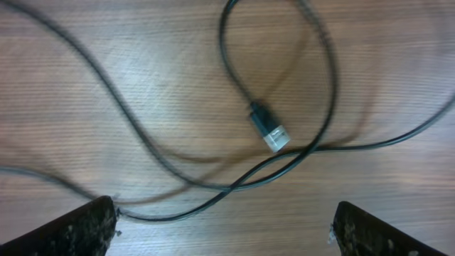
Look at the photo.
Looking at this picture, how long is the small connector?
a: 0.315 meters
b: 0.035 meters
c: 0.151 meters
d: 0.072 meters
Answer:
b
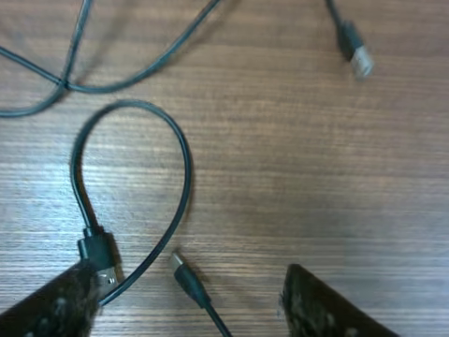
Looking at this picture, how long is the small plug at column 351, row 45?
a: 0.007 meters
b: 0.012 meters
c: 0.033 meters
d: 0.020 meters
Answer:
c
